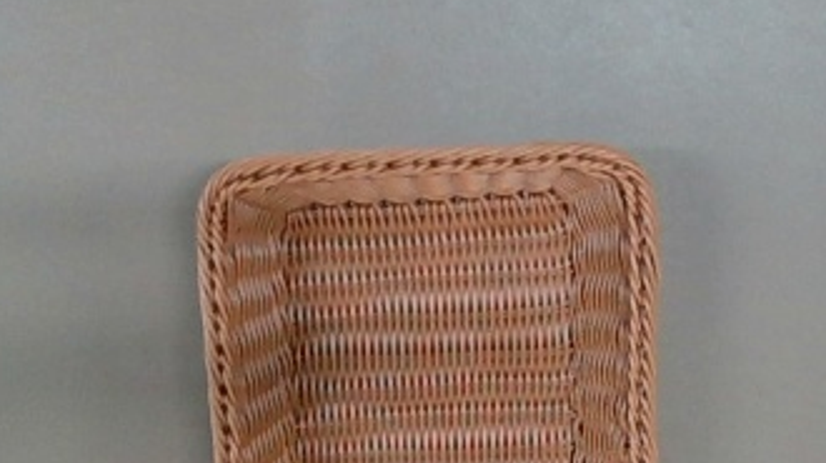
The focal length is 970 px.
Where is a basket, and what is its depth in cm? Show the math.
Pixel: (431, 314)
Endpoints: (216, 452), (654, 430)
Span in pixels = √((654 − 216)² + (452 − 430)²) = 439 px
Actual span ≈ 24.2 cm
Depth = focal length × actual span / span in pixels = 970 × 24.2 / 439 = 53.5 cm
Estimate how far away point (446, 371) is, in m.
0.582
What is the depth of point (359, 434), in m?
0.586
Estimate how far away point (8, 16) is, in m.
0.550
